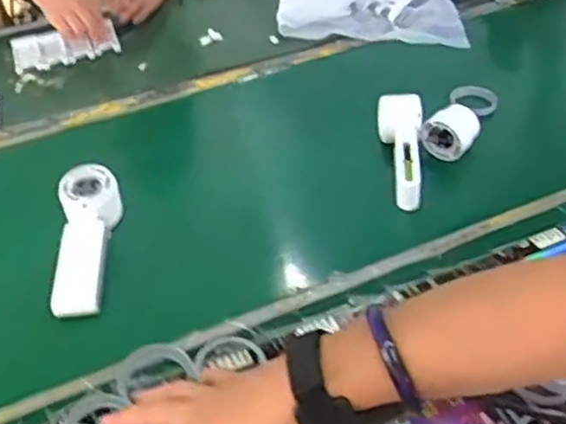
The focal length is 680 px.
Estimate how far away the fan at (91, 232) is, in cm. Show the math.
Edge pixels: (93, 163), (82, 317)
Actual size ≈ 15.7 cm
Apparent size = √((93 − 82)² + (317 − 163)²) = 154 px
Distance from the camera = focal length × actual size ÷ apparent size = 680 × 15.7 ÷ 154 = 69.3 cm
